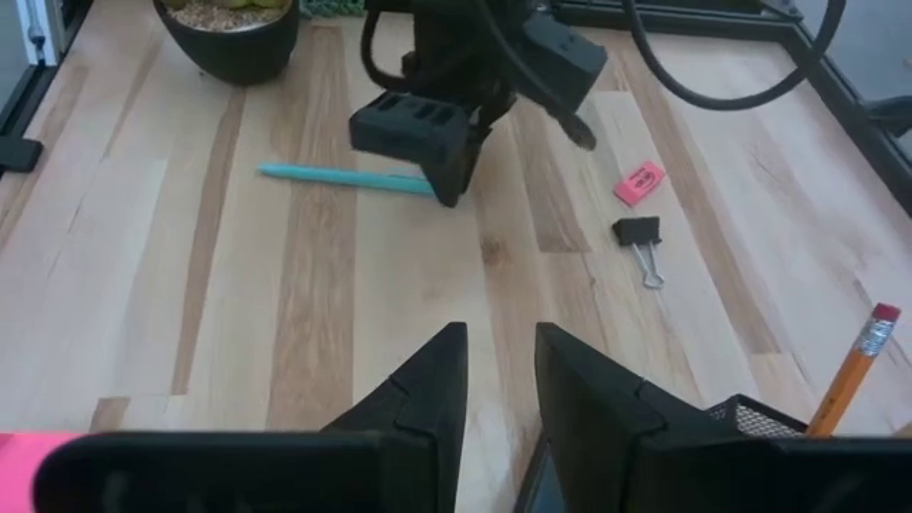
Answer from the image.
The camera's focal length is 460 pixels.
Input: Let me know if the pink eraser @ (x=641, y=183) or the binder clip @ (x=634, y=230) is nearer to the fingertips.
Output: The binder clip
